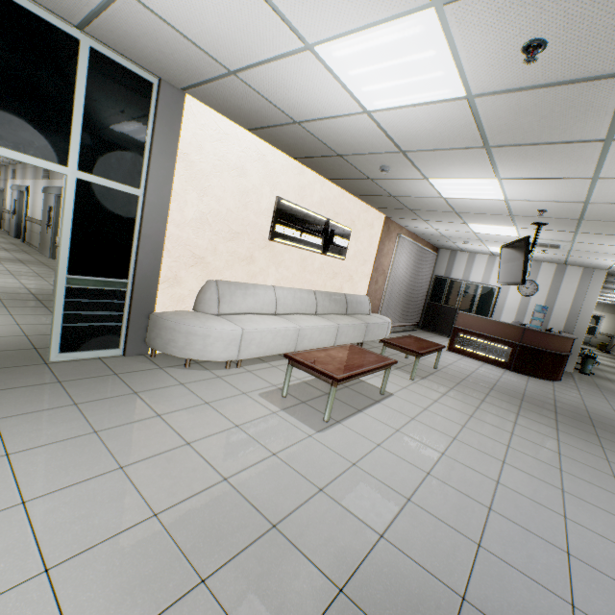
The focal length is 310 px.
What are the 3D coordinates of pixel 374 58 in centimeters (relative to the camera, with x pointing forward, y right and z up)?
(241, 52, 196)

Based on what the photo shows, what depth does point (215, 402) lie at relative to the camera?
10.7 feet

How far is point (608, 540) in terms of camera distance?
2.42 m

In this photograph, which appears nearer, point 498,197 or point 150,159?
point 150,159

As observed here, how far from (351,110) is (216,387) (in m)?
3.41

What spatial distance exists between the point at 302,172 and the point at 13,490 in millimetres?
5349

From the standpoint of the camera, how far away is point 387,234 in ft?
28.4

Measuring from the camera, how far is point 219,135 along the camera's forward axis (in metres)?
4.16

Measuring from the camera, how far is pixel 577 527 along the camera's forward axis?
8.18 feet

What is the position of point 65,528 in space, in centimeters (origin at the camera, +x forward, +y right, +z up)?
(163, -128, -117)

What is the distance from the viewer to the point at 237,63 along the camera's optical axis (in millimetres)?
2869

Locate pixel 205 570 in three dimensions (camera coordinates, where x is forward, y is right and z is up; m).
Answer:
(1.56, -0.52, -1.34)

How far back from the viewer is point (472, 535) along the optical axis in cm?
217

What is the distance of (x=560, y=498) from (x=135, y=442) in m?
3.77

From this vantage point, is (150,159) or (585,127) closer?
(585,127)

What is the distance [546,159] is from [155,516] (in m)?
4.84

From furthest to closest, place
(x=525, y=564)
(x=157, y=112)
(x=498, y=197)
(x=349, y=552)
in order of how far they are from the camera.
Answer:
(x=498, y=197) > (x=157, y=112) > (x=525, y=564) > (x=349, y=552)

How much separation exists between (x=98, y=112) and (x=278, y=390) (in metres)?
3.61

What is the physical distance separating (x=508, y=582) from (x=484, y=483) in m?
1.04

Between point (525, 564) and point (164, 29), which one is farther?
point (164, 29)

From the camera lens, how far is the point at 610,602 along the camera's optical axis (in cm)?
188

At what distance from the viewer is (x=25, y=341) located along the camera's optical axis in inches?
147

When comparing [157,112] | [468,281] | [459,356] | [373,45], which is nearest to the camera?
[373,45]
